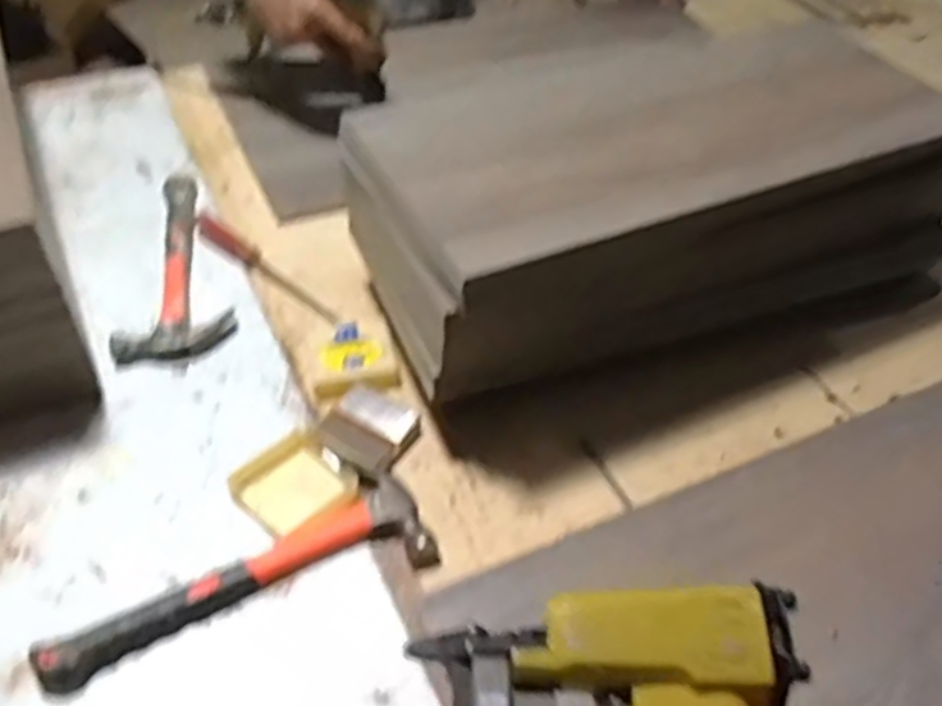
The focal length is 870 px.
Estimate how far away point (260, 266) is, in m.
0.822
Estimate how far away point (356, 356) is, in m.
0.747
